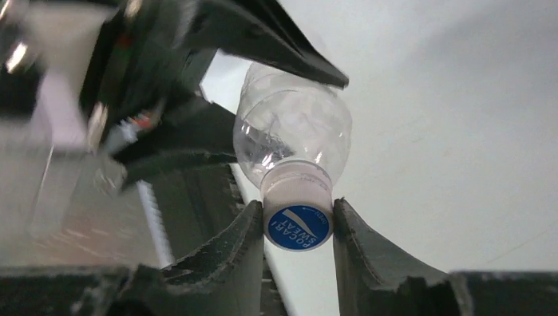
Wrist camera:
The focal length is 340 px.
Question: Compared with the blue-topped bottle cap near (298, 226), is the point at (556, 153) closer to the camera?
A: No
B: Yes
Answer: A

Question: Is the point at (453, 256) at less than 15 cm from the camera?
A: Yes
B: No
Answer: B

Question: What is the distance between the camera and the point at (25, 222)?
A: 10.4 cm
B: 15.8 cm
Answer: A

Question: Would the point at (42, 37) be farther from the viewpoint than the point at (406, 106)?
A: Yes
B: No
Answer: B

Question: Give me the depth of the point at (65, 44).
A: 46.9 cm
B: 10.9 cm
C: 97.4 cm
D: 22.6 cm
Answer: B

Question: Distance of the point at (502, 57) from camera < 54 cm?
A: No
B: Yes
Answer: B

